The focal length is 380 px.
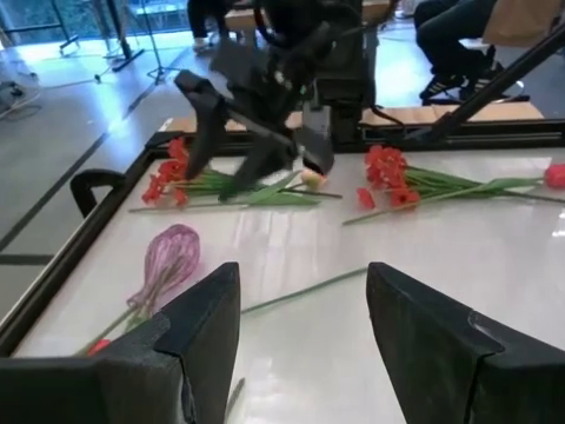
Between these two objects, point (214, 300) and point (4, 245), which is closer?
point (214, 300)

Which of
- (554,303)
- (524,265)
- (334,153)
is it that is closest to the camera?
(554,303)

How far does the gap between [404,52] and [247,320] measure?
3474 mm

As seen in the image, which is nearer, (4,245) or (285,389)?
(285,389)

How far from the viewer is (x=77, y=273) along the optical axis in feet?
1.581

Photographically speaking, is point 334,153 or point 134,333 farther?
point 334,153

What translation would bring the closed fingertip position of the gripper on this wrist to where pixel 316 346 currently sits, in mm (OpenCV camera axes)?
(26, 112, 262)

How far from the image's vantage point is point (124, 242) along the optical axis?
1.721 feet

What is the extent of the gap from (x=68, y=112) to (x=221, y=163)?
10.165 feet

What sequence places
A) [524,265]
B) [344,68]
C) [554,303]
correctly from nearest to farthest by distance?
[554,303], [524,265], [344,68]

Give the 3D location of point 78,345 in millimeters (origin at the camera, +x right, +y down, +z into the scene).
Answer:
(-218, 142, 394)

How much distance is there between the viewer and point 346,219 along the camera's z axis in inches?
20.55

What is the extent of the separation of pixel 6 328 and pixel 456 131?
0.698m

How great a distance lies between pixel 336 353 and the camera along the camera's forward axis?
364mm

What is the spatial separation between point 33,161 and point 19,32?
2734 mm

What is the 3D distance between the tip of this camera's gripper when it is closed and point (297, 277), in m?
0.341

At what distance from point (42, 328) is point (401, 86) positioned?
110.15 inches

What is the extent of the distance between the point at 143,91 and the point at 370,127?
10.483 ft

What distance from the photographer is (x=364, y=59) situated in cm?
58.3

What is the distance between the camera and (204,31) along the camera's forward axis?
3.831 meters

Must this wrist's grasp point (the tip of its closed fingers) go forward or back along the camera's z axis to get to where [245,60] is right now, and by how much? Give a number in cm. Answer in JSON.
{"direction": "forward", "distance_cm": 21.7}

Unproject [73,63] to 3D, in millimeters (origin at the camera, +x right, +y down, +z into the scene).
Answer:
(-2408, -1716, 4287)

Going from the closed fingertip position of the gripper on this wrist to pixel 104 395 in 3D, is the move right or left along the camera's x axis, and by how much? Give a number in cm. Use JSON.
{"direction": "left", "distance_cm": 2.3}

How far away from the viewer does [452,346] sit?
0.215 feet

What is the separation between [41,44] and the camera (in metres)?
4.389

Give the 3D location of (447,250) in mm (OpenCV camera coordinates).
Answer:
(196, 46, 460)

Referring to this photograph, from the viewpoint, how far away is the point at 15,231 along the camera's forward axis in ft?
6.292
